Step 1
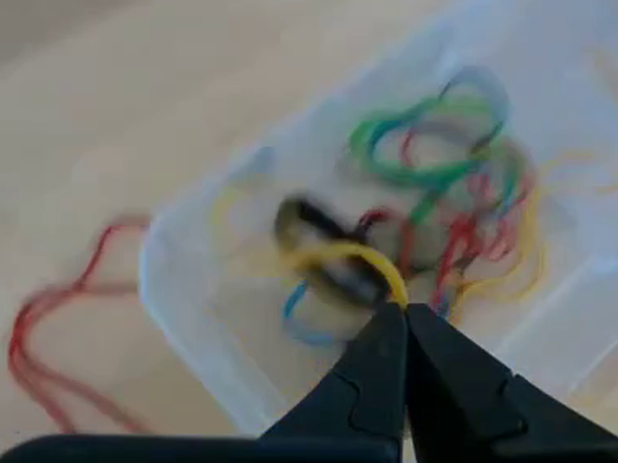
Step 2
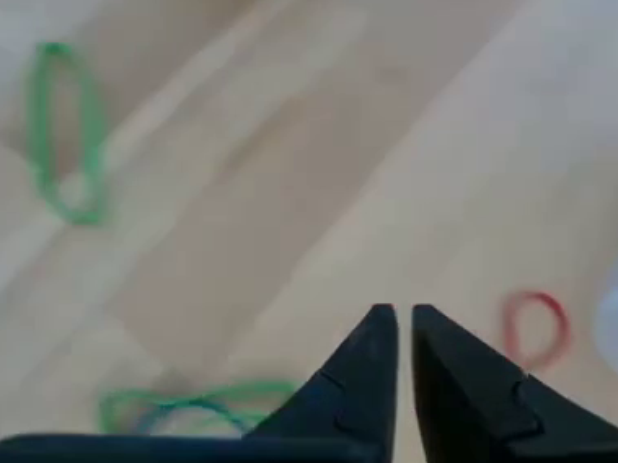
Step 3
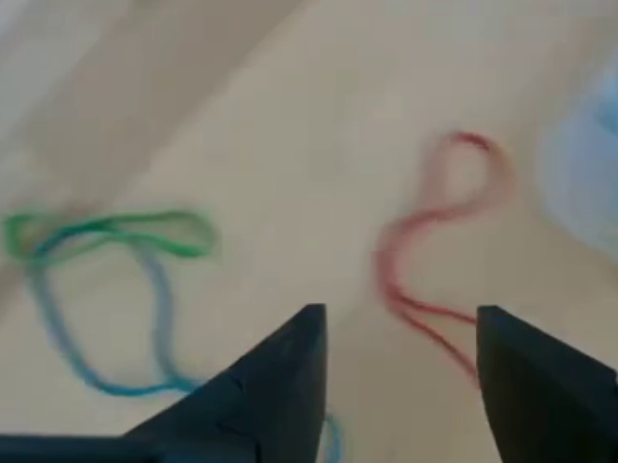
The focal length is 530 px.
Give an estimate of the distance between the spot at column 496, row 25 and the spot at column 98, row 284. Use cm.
19.5 cm.

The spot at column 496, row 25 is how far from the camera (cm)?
22.3 cm.

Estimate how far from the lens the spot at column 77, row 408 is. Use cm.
19.7 cm.

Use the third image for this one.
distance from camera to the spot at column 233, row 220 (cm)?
20.9 cm.

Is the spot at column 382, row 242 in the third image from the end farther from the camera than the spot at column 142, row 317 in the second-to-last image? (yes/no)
Yes.

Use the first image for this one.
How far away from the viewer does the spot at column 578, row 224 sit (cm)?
26.8 cm.

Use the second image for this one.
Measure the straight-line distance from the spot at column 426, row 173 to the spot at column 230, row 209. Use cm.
8.9 cm.

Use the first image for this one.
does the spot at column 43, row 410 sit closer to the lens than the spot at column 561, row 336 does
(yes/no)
Yes.

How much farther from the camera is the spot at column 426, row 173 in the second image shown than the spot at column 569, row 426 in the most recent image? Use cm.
17.2 cm.

